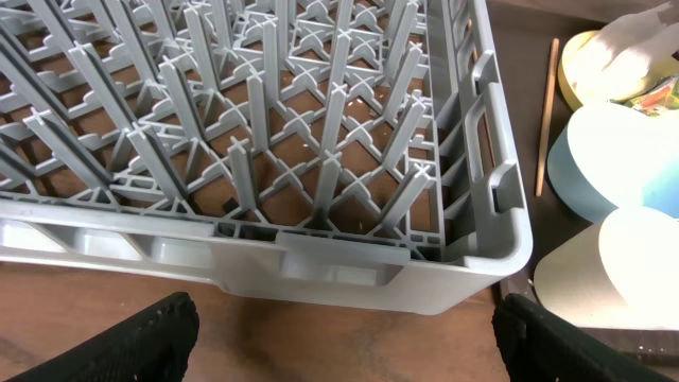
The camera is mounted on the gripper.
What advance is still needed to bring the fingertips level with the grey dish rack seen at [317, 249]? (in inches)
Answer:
2.5 in.
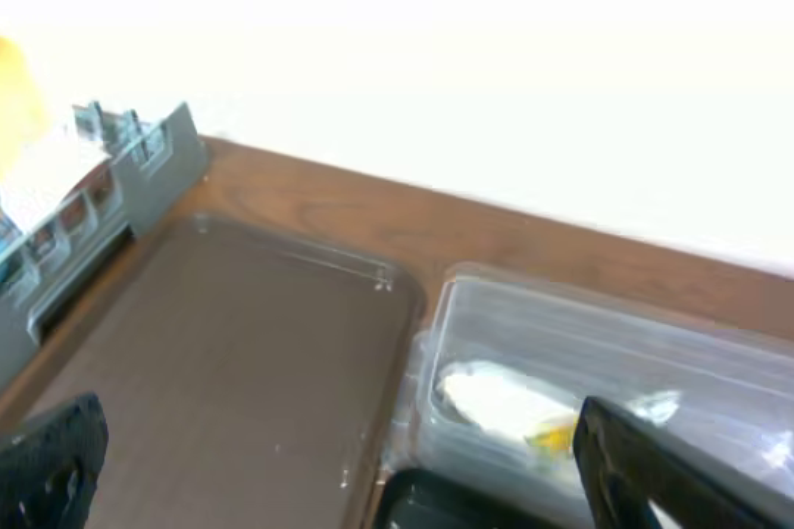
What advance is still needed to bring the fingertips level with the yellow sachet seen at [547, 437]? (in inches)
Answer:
7.9 in.
